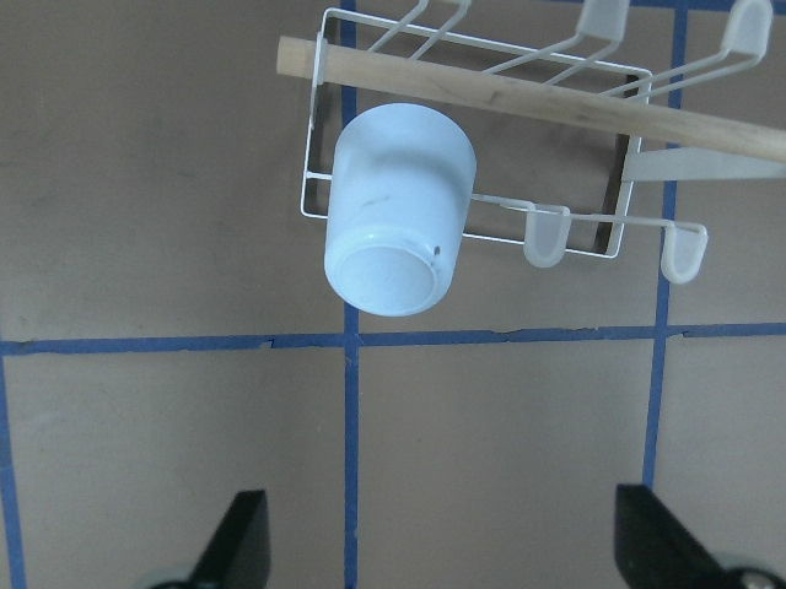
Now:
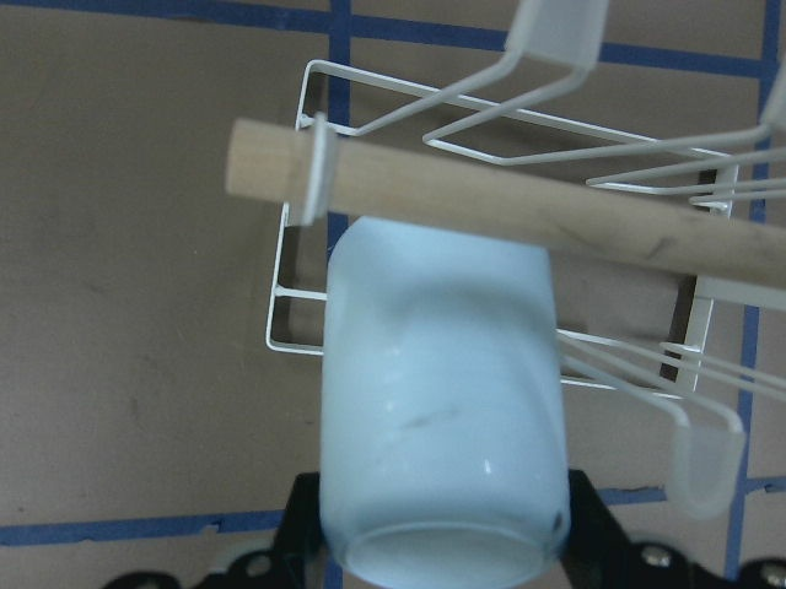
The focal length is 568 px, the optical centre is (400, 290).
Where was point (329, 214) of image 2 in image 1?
[343, 121]
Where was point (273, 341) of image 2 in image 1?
[305, 211]
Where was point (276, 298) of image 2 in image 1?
[307, 180]
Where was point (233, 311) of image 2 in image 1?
[278, 191]
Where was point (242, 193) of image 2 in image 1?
[283, 72]
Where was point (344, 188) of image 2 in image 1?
[331, 68]
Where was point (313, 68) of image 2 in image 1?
[329, 13]
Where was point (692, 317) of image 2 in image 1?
[619, 197]
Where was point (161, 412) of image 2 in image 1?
[231, 262]
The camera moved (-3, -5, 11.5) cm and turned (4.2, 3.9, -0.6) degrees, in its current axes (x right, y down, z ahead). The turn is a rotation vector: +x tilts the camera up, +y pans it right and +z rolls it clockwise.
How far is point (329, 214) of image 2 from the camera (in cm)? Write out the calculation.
Same point in image 1: (343, 121)
Lens distortion: small
With the camera's turn undone = (343, 121) rotated by (-4.2, -3.9, 0.6) degrees = (307, 163)
Parallax in y = 163 - 214 = -51 px
Pixels from centre = 163 - 290 = -127 px
Depth = (focal length · move down - pixels from centre · move ahead) / parallax = (568 · (-5) - (-127) · 11.5) / (-51) = (-2840 - (-1460.5)) / (-51) = -1379.5 / (-51) = 27.0 cm
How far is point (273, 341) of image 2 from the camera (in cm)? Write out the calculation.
Same point in image 1: (305, 211)
Lens distortion: small
With the camera's turn undone = (305, 211) rotated by (-4.2, -3.9, 0.6) degrees = (266, 251)
Parallax in y = 251 - 341 = -90 px
Pixels from centre = 251 - 290 = -39 px
Depth = (focal length · move down - pixels from centre · move ahead) / parallax = (568 · (-5) - (-39) · 11.5) / (-90) = (-2840 - (-448.5)) / (-90) = -2391.5 / (-90) = 26.6 cm
